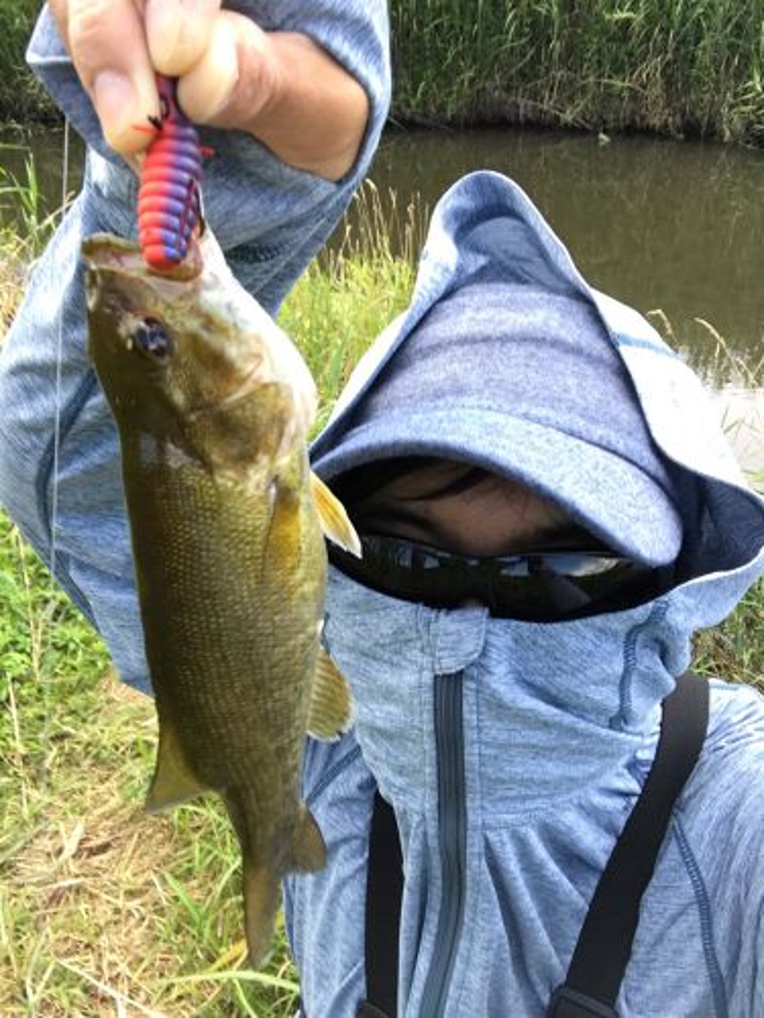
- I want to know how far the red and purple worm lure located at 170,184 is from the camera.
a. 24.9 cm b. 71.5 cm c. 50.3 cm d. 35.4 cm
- c. 50.3 cm
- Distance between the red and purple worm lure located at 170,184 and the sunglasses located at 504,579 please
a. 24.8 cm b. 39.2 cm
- a. 24.8 cm
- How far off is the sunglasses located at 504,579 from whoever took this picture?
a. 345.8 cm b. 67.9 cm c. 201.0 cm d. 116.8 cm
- b. 67.9 cm
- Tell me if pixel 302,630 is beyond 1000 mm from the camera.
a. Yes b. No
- b. No
